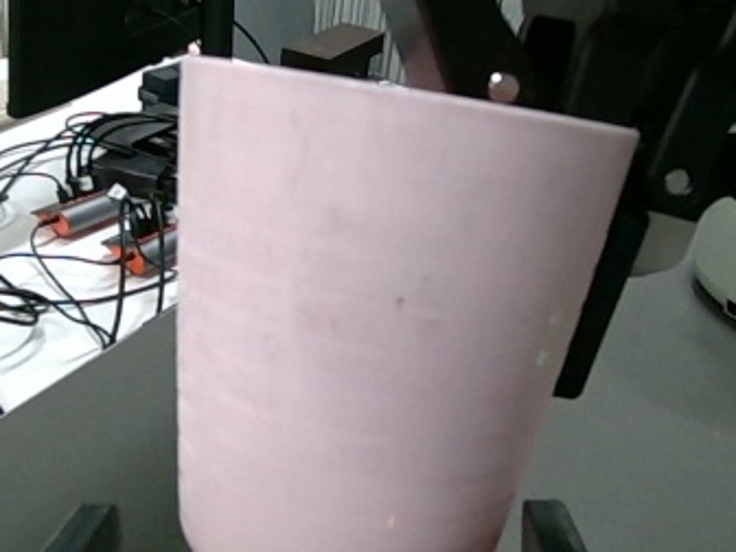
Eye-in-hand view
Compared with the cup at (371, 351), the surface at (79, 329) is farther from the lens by 685 mm.
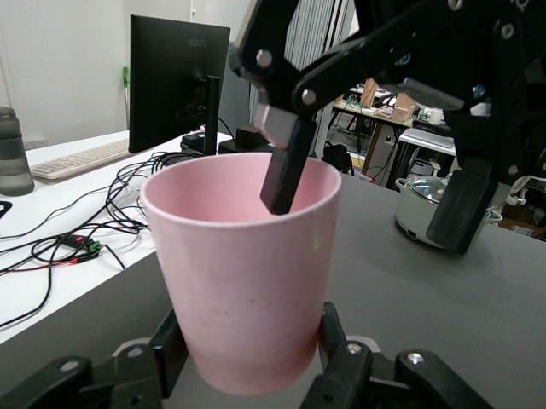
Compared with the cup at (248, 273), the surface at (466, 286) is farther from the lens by 721 mm.
